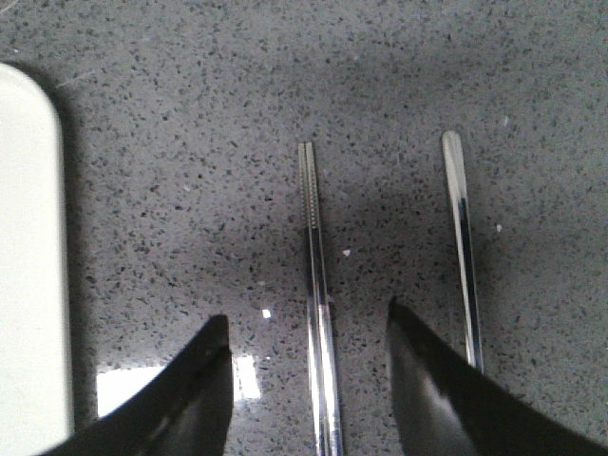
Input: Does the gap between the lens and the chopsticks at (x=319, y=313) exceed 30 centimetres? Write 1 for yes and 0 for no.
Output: 0
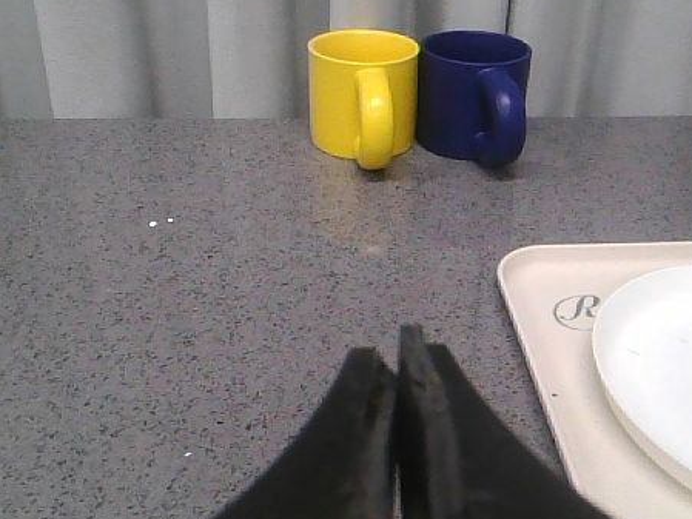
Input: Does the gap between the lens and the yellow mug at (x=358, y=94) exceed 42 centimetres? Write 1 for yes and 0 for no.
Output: 1
